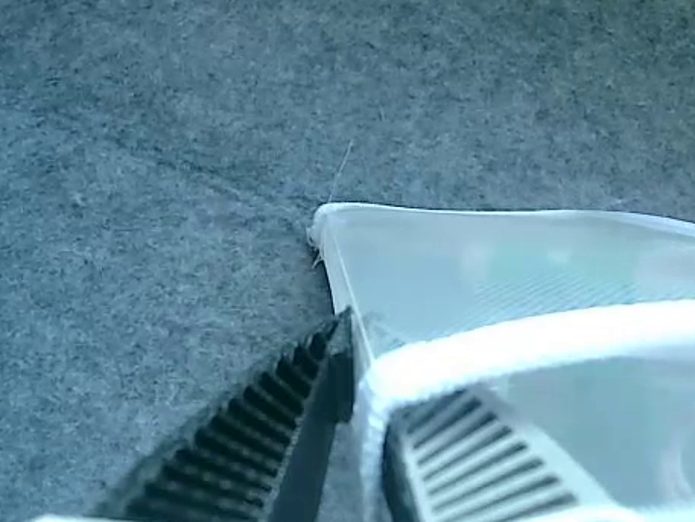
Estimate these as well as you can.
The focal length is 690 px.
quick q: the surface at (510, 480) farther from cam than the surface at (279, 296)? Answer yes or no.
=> no
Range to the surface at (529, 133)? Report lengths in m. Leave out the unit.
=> 0.317
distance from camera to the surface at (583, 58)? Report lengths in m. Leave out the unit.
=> 0.329
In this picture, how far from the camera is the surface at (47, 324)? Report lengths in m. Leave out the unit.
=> 0.290
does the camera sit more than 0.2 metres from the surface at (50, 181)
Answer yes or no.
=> yes
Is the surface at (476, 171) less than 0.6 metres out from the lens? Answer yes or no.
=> yes
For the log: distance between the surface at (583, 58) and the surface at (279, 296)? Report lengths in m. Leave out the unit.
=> 0.187
